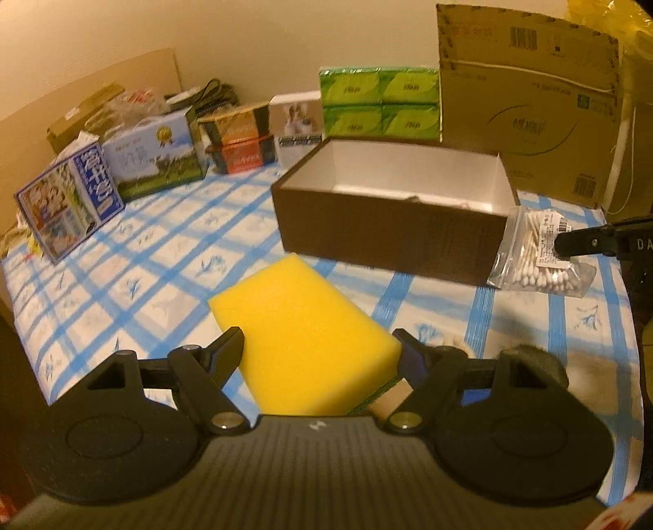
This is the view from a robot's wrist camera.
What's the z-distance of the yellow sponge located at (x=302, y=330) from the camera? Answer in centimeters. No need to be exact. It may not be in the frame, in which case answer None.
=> About 14 cm
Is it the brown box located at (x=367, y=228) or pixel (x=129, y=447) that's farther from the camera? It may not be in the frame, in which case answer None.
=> The brown box located at (x=367, y=228)
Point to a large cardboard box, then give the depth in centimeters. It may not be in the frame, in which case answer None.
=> (x=530, y=102), 43 cm
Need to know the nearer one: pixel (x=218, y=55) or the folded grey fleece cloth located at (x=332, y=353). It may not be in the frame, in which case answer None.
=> None
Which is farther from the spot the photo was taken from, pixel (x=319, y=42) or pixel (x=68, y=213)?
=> Pixel (x=319, y=42)
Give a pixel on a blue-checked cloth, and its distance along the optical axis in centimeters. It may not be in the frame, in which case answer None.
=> (x=163, y=265), 51 cm
